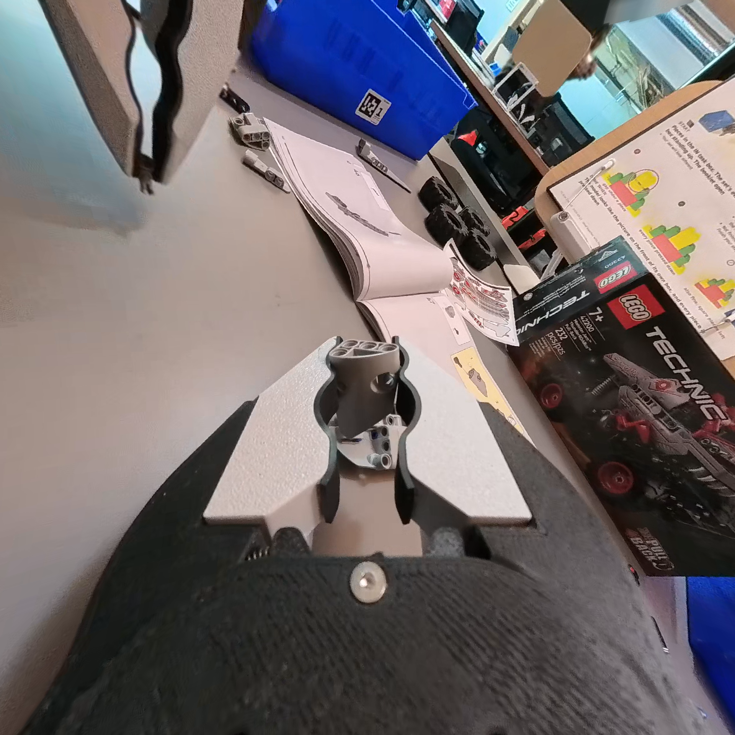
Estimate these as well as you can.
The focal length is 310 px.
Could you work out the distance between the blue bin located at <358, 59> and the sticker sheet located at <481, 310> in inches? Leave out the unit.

11.7

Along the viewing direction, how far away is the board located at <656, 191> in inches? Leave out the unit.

14.9

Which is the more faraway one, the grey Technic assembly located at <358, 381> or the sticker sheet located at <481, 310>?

sticker sheet

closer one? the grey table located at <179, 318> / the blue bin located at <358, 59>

grey table

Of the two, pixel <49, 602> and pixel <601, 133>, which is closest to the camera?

pixel <49, 602>

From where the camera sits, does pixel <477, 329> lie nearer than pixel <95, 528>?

No

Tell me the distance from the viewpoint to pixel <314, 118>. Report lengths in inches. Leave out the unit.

13.4

